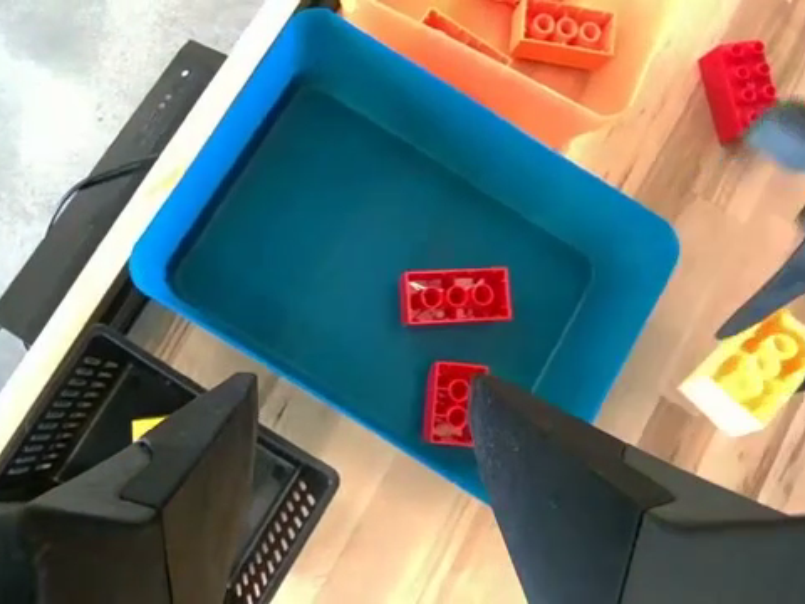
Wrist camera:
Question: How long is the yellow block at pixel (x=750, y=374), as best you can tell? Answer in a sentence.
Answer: The physical length of the yellow block at pixel (x=750, y=374) comes to roughly 0.065 metres.

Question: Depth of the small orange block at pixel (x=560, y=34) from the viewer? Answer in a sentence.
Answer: In this image, the depth of the small orange block at pixel (x=560, y=34) is roughly 0.363 metres.

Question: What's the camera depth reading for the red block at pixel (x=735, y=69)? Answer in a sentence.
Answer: The red block at pixel (x=735, y=69) sits 0.366 metres from the camera.

